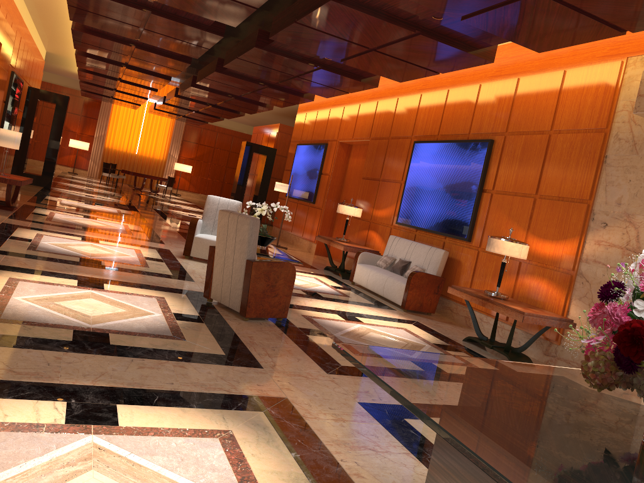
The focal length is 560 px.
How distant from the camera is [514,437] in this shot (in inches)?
58.5

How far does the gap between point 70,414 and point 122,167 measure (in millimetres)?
25281

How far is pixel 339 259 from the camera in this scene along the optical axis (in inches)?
483

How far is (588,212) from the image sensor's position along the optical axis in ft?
20.0

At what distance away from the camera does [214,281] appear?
5.54 metres

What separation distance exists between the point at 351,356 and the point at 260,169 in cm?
1573

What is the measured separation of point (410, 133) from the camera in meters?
9.80

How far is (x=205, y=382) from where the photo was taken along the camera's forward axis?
136 inches

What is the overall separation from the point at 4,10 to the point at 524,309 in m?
10.3

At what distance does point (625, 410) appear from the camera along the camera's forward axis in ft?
6.61

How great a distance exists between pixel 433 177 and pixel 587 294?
339 centimetres

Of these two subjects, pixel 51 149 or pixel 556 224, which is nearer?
pixel 556 224

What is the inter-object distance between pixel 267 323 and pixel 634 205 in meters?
3.87

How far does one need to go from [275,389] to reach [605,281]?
3945mm

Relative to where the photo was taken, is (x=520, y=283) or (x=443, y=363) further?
(x=520, y=283)

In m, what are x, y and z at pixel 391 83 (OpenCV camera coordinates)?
(1.35, -2.64, 10.84)

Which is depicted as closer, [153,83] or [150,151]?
[153,83]

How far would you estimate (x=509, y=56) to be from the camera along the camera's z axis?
25.6 feet

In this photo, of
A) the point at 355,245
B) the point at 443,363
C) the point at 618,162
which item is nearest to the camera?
the point at 443,363

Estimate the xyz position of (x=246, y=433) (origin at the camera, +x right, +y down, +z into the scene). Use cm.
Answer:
(-39, 110, 287)

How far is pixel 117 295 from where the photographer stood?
5.10 metres

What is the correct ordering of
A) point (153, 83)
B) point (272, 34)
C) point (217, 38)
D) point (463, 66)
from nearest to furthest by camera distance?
point (463, 66) → point (272, 34) → point (217, 38) → point (153, 83)

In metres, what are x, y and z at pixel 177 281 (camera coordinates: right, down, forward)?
(-1.64, 0.71, 6.33)
